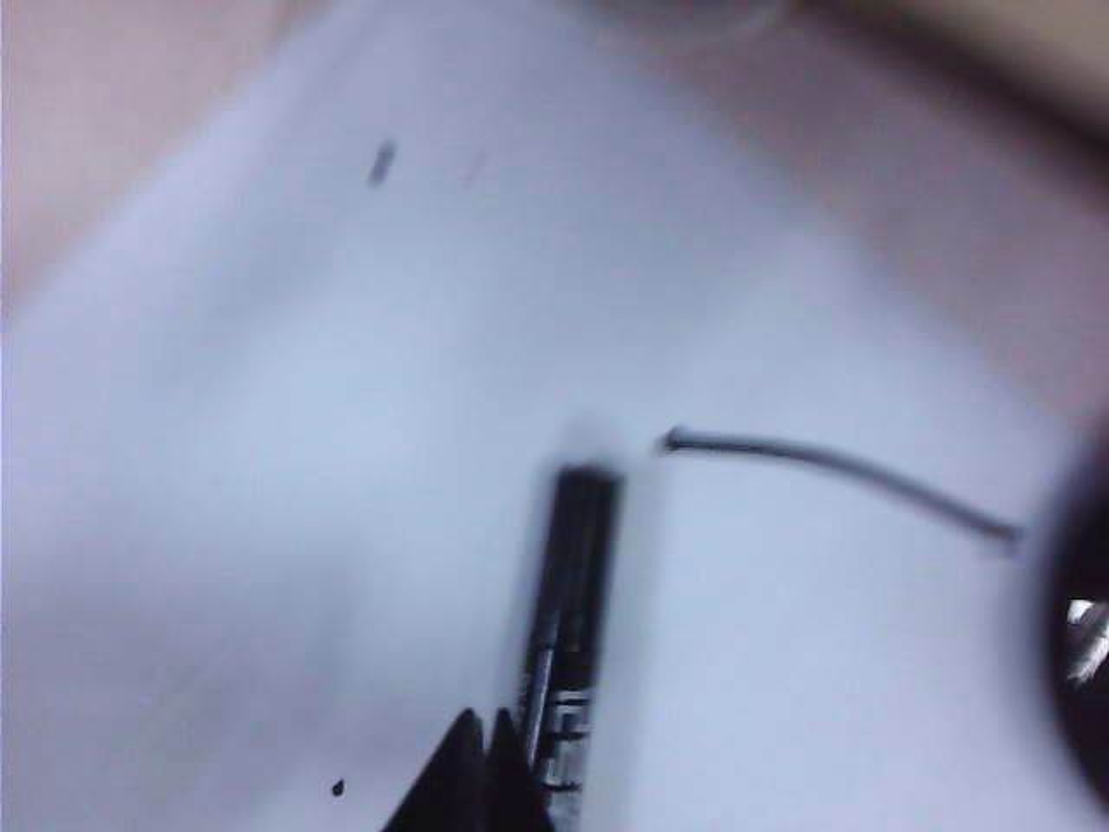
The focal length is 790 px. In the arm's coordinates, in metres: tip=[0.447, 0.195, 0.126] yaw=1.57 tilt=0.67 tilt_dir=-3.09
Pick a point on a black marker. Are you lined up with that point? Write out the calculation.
Black marker: at (564, 645)
Going straight down, the gripper lands at: (540, 625)
Error right in the image ≈ 0.005 m
Error up in the image ≈ -0.004 m
Image right, in the arm's axes = (cos(yaw), sin(yaw)) = (cos(1.57), sin(1.57)) = (0.001, 1.000)
Image up, in the arm's axes = (-sin(yaw), cos(yaw)) = (-1.000, 0.001)
Move = error right × image right + error up × image up = 0.005 × (0.001, 1.000) + (-0.004) × (-1.000, 0.001) = (0.004, 0.005) m
Goal = tip + move = (0.447, 0.195) + (0.004, 0.005) = (0.451, 0.200) m
Distance to move = √(0.004² + 0.005²) = 0.006 m
Lined up (within 0.02 m)? 0.006 < 0.02, so yes
